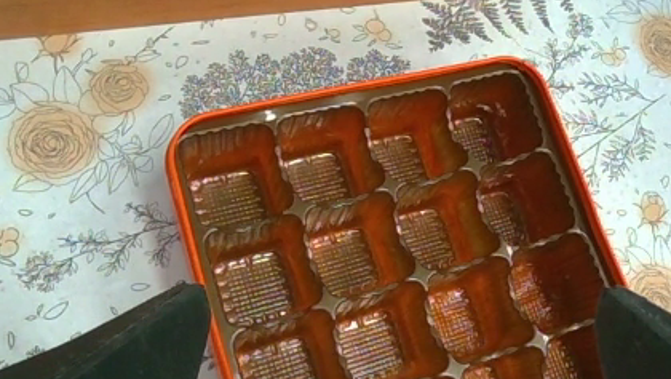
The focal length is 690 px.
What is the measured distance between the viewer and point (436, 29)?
40.0 centimetres

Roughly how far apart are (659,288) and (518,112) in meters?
0.135

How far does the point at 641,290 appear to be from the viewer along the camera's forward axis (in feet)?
1.205

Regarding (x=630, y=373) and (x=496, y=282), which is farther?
(x=496, y=282)

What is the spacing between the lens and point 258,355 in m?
0.317

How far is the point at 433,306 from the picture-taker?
0.321 m

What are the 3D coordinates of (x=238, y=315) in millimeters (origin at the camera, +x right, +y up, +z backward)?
(-43, -58, -321)

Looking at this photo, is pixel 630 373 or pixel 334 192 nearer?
pixel 630 373

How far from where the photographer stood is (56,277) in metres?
0.320

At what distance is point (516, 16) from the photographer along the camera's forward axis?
1.358ft

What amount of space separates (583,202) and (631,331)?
0.209 metres

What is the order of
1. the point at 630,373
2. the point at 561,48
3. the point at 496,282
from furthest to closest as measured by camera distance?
the point at 561,48 → the point at 496,282 → the point at 630,373

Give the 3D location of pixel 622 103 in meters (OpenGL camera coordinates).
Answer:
(0.177, 0.053, -0.407)

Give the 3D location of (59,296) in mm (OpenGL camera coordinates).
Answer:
(-121, -48, -318)

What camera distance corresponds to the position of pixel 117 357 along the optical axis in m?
0.107

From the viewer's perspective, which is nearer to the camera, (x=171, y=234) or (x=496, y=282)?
(x=496, y=282)

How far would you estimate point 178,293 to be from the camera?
0.137 metres

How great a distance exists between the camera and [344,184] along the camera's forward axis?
13.34 inches

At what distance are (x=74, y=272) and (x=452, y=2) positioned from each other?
25.5 centimetres

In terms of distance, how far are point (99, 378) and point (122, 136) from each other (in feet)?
0.857

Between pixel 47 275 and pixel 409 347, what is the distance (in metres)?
0.167

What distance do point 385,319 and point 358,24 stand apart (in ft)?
0.549

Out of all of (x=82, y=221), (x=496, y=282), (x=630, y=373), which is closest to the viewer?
(x=630, y=373)
